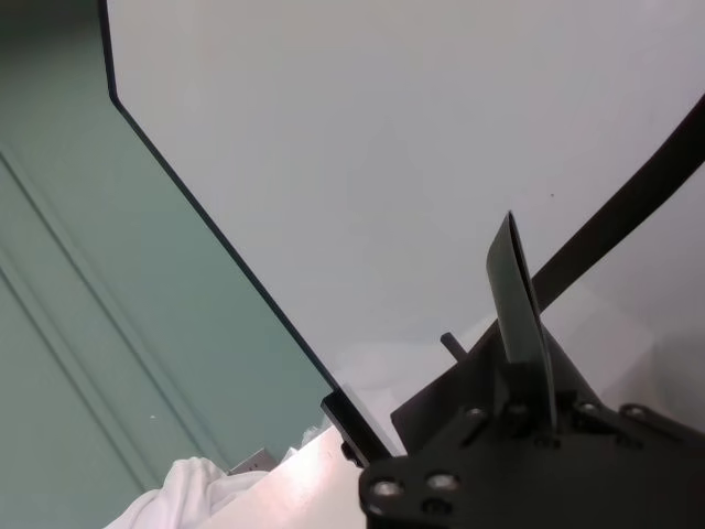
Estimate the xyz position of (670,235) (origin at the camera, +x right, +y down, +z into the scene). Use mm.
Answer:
(133, -17, 290)

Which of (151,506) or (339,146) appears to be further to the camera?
(151,506)

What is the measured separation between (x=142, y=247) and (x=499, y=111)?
1759 mm

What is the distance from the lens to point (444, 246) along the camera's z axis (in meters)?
0.426

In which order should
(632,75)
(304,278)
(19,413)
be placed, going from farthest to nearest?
(19,413), (304,278), (632,75)

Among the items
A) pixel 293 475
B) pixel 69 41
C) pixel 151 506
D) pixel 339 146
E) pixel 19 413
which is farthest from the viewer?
pixel 69 41

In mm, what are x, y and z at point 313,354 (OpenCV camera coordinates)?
(-53, 86, 717)

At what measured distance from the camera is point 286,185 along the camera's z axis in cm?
54.8

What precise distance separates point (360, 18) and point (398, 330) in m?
0.252

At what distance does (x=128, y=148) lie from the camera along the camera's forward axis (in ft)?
6.777

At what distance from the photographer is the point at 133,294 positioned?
1.877 m

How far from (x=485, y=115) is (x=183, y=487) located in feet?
3.854

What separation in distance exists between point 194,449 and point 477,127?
1.596 meters

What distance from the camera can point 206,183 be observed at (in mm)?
690

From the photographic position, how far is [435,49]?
1.114ft

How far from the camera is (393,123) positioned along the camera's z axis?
397 mm

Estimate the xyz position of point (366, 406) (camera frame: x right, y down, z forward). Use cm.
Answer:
(0.4, 13.5, 68.4)

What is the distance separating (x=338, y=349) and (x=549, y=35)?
0.424 meters

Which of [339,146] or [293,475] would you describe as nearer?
[339,146]

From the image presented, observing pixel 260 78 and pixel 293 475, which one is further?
pixel 293 475

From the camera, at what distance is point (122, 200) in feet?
6.521

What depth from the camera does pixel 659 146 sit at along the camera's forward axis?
0.276 m

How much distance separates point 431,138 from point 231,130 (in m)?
0.248
